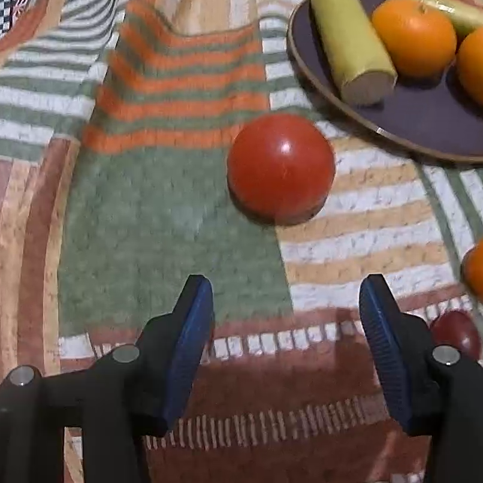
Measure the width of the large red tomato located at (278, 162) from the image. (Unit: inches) 1.9
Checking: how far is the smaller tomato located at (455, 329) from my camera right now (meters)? 0.135
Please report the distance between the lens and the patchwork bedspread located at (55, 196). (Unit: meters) 0.157
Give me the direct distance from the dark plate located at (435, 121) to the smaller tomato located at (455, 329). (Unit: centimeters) 14.0
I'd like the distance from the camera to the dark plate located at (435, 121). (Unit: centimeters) 22.5
